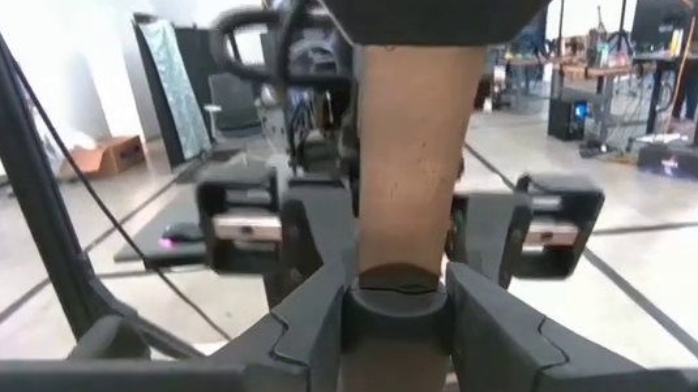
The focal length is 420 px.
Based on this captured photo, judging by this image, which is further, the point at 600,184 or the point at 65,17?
the point at 65,17

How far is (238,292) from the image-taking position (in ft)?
8.430

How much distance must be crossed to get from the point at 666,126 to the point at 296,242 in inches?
201.00

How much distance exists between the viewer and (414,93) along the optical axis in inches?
3.05

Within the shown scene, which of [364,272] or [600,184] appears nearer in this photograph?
[364,272]

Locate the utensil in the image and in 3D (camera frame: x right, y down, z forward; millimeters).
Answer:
[403, 141], at (11, -11, 83)

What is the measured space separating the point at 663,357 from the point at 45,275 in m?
3.724

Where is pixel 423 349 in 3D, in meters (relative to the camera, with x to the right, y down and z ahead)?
(0.016, 0.034, 0.091)

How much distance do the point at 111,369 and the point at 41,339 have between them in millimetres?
2896

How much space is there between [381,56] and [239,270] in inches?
6.09

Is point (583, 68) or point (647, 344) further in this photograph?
point (583, 68)

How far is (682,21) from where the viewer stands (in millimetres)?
3539

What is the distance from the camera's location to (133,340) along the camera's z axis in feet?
1.702

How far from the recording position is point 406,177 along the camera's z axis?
0.086 meters

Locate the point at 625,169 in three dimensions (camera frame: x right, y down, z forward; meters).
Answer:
(2.564, -0.242, 3.812)

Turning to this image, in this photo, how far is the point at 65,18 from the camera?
16.735 feet

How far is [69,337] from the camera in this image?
89.40 inches

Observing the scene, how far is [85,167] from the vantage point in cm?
522.6
